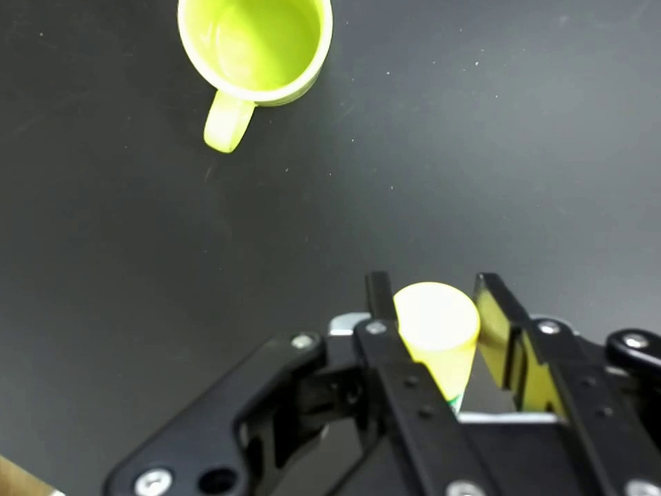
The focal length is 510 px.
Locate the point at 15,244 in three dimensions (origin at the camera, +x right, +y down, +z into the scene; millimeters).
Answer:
(-249, -2, 407)

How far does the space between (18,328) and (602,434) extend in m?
0.46

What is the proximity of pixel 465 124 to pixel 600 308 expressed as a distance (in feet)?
0.68

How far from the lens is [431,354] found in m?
0.14

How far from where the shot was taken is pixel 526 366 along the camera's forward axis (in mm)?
127

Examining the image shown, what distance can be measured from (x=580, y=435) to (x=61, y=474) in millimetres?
500

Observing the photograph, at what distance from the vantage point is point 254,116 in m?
0.39

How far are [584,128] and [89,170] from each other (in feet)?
1.30

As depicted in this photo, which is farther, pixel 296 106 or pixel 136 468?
pixel 296 106

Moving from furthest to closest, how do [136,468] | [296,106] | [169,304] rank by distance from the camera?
[169,304] > [296,106] > [136,468]

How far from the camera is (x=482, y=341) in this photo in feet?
0.53

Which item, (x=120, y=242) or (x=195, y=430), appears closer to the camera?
(x=195, y=430)

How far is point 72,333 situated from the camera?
0.43 m

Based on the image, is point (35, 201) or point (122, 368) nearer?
point (35, 201)

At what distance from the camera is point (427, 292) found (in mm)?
165

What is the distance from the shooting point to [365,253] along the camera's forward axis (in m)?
0.42

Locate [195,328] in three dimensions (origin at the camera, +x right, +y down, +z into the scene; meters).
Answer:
(-0.115, 0.069, 0.431)

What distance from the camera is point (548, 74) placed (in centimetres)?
39.7

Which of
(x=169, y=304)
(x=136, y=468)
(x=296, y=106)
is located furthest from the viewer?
(x=169, y=304)

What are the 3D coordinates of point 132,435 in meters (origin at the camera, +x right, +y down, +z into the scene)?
(-0.175, 0.166, 0.452)

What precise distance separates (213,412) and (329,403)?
0.107 ft

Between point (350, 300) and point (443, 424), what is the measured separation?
348mm

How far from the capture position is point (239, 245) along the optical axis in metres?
0.42
